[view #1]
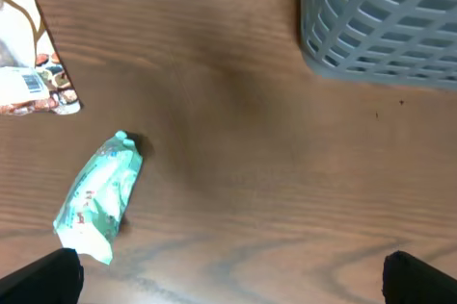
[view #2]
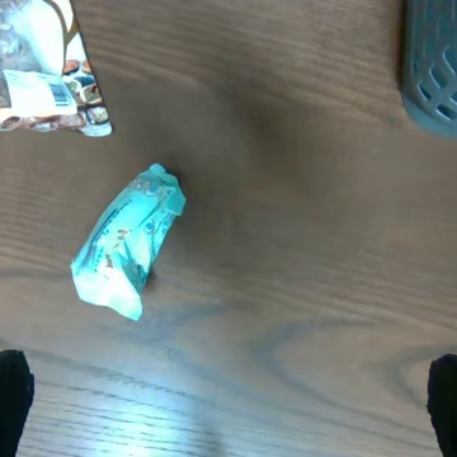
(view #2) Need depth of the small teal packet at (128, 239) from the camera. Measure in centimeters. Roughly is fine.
30 centimetres

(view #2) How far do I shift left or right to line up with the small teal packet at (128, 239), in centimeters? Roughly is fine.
left 7 centimetres

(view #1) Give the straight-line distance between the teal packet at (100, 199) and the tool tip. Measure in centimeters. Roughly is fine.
21 centimetres

